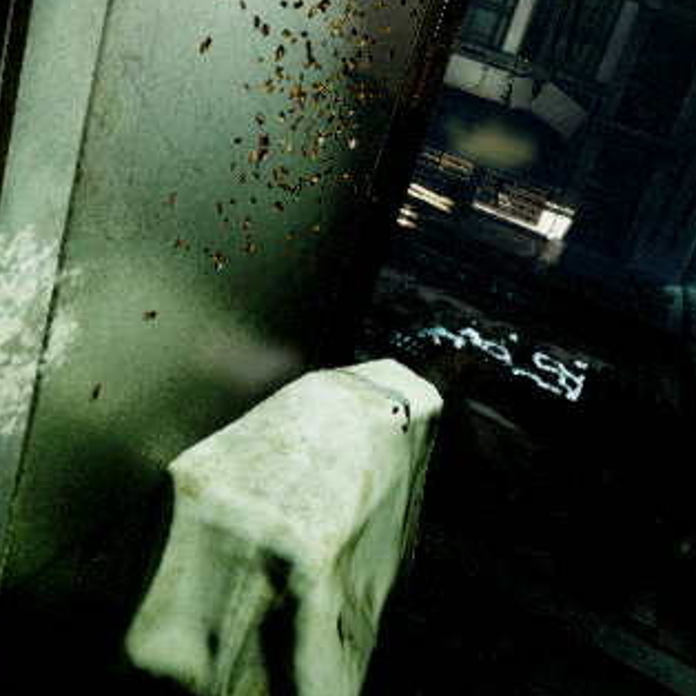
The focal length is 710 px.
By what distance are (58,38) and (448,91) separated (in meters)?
12.9

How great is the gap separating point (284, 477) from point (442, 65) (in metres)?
1.97

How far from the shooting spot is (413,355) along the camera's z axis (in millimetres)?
6538

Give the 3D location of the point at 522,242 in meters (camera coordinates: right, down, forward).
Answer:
(3.03, -1.85, 12.00)

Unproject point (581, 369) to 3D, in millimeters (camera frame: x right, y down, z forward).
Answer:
(3060, 237, 9225)

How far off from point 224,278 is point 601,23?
39.2 feet

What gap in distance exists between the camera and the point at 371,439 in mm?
1890

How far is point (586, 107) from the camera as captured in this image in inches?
472

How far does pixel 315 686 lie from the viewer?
1.67 metres

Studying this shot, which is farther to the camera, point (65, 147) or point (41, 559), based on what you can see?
point (41, 559)

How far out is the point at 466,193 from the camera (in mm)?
13427

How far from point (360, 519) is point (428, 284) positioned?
27.7ft

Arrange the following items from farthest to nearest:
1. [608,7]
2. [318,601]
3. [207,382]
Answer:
[608,7], [207,382], [318,601]

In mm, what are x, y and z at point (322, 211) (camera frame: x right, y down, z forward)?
(-88, -490, 2472)

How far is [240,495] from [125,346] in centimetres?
45

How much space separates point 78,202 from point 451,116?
12657mm

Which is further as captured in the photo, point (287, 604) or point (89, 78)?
point (287, 604)

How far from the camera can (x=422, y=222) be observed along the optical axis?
11.2m

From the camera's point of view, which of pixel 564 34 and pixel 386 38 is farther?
pixel 564 34

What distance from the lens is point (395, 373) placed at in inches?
84.2

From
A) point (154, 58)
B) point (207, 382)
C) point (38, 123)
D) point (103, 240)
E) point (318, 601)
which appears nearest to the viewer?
point (38, 123)

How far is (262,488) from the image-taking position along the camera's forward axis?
5.77 ft

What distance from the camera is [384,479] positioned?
196 cm
